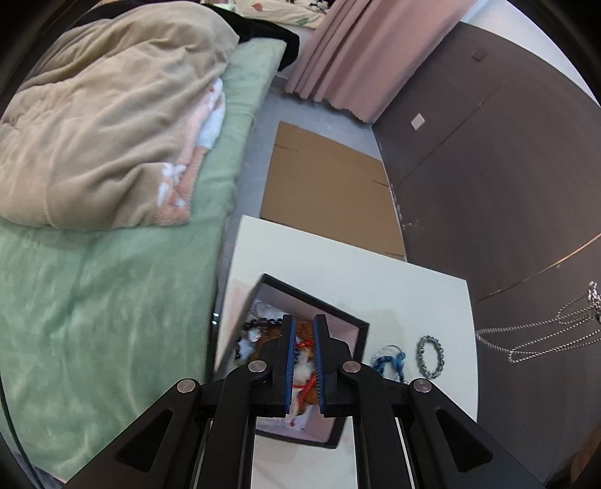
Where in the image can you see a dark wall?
[507,169]

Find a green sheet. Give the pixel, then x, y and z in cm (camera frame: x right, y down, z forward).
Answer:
[113,301], at (-17.8, 3.8, 16.2)

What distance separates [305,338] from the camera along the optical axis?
21.1 cm

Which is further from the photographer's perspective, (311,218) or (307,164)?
(307,164)

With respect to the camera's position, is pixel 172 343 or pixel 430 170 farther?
pixel 430 170

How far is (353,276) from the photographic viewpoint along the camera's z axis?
0.281 meters

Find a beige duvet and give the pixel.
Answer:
[113, 124]

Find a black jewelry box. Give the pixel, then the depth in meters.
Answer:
(357, 327), 0.195 meters

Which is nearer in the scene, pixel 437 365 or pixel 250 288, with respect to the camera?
pixel 250 288

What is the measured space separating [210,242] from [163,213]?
6.0 centimetres

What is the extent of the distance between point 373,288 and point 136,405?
29.4 cm

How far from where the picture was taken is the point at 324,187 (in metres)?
0.987

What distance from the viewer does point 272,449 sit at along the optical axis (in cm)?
16.2

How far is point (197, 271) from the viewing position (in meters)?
0.215

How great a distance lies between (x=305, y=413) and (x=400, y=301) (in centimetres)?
19.4

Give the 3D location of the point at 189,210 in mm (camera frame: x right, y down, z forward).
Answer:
(-123, -55, 226)

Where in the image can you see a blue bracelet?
(391,359)

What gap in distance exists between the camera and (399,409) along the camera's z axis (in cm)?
6.2

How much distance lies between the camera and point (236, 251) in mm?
233

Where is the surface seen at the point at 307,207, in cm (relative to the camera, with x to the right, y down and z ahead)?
(2.1, -21.3, 90.1)

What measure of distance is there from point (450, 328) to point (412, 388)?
33.7 cm

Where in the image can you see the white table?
[376, 278]

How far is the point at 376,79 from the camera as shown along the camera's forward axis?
1.060m
